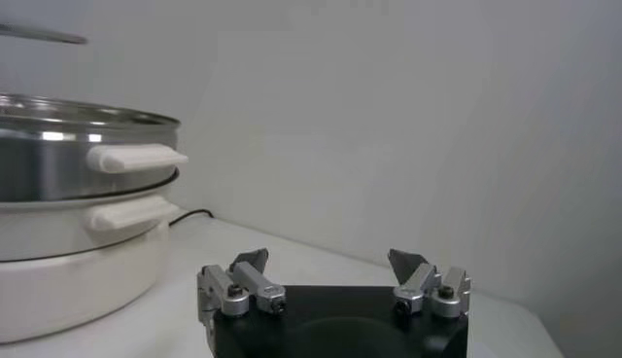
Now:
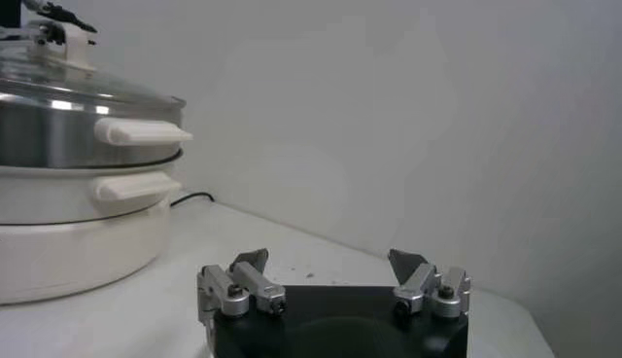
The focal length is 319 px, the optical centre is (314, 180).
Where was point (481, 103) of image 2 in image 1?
[477, 108]
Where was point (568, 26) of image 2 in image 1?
[558, 28]
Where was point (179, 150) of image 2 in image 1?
[175, 171]
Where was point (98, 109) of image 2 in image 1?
[91, 137]
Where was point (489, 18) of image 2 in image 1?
[480, 24]
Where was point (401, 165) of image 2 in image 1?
[400, 174]
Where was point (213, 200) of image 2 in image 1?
[212, 217]
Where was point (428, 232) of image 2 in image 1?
[430, 240]
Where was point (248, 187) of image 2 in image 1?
[247, 201]
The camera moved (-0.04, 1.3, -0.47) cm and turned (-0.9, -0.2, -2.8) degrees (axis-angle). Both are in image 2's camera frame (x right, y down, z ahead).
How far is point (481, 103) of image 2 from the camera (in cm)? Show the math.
In image 1: (477, 108)
Lens distortion: small
Without the rotation = (477, 108) rotated by (0.9, 0.2, 2.8) degrees = (482, 111)
Disparity in y = 111 - 103 = 8 px, too small to triangulate
Depth ≈ 51.1 cm
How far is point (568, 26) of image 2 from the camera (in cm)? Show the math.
In image 1: (558, 28)
Lens distortion: small
Without the rotation = (558, 28) rotated by (0.9, 0.2, 2.8) degrees = (569, 34)
Disparity in y = 34 - 26 = 8 px, too small to triangulate
Depth ≈ 45.8 cm
